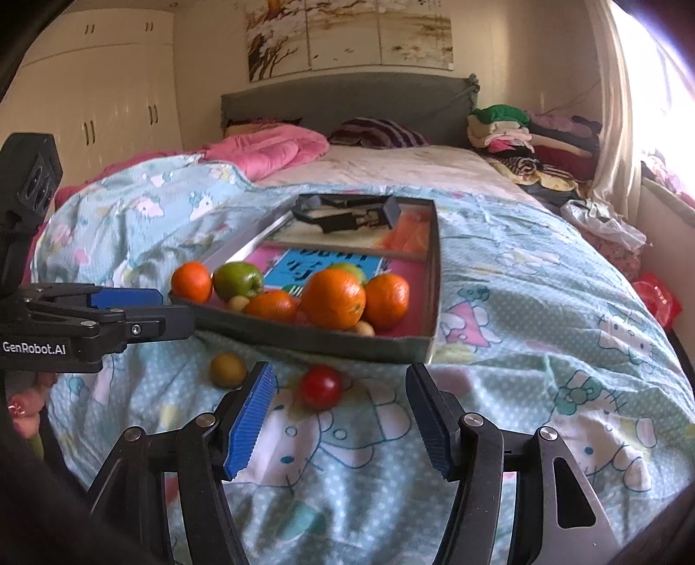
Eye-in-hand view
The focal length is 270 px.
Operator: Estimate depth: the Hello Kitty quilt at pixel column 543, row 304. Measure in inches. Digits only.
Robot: 7.8
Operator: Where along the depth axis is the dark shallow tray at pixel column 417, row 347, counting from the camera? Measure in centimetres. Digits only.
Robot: 15.3
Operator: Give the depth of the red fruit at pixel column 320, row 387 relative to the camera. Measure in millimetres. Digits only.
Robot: 158
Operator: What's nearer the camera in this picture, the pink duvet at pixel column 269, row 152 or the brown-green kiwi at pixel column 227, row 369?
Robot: brown-green kiwi
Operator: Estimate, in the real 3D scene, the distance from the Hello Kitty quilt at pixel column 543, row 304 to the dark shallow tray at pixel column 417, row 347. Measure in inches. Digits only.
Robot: 5.9
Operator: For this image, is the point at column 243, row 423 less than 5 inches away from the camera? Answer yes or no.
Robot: Yes
